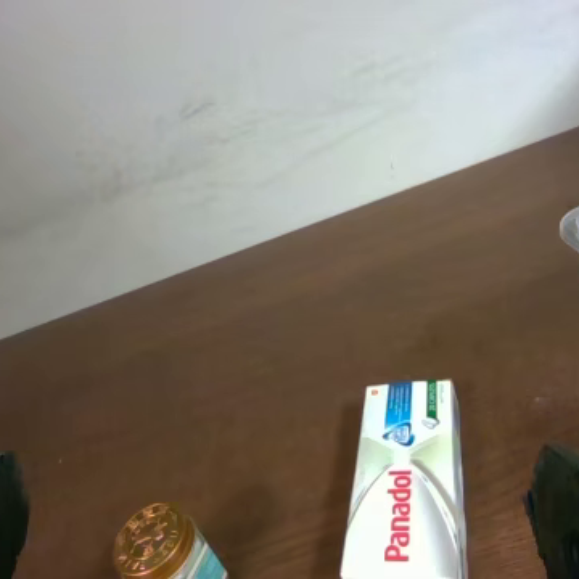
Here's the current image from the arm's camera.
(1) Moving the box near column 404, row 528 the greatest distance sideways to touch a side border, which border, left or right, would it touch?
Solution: left
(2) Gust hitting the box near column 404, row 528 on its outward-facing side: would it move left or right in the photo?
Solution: left
